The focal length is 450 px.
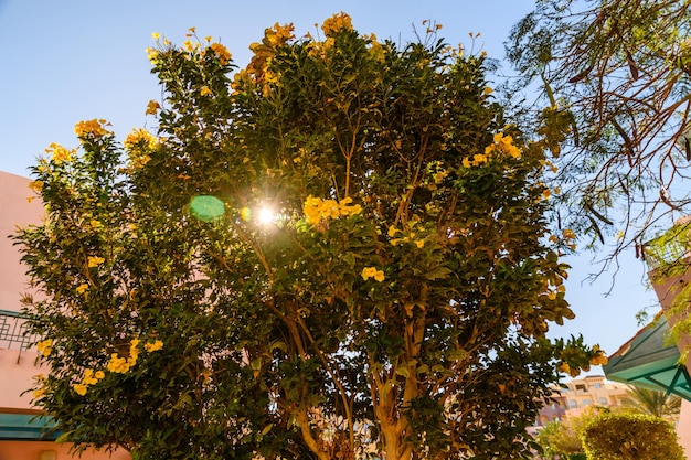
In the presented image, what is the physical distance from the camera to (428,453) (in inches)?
105

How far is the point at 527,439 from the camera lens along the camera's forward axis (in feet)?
8.93

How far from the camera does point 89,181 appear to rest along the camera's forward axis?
140 inches

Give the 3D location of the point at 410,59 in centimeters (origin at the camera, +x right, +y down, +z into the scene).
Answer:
(44, -116, 307)

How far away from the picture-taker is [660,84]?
2.90 metres

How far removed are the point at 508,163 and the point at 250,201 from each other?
1.64 metres

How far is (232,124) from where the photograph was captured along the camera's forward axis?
3.02 meters

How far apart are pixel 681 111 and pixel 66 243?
15.1 ft

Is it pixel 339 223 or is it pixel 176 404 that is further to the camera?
pixel 176 404

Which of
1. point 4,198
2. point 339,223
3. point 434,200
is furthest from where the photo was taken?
point 4,198

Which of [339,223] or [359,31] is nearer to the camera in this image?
[339,223]

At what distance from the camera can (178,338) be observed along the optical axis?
299 centimetres

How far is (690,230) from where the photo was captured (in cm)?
301

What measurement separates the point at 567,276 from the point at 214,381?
7.97ft

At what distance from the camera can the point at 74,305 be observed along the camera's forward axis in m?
3.43

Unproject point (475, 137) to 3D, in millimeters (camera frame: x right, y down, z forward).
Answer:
(889, -635, 3104)

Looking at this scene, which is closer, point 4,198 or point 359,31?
point 359,31

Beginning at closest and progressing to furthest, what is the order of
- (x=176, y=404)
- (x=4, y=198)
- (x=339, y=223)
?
(x=339, y=223) < (x=176, y=404) < (x=4, y=198)

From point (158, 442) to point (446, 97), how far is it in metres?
2.89

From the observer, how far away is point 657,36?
2783 mm

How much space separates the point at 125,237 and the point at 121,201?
0.31 metres

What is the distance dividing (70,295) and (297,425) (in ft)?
6.41

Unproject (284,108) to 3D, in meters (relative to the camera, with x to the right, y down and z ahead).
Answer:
(-0.39, -0.78, 2.91)
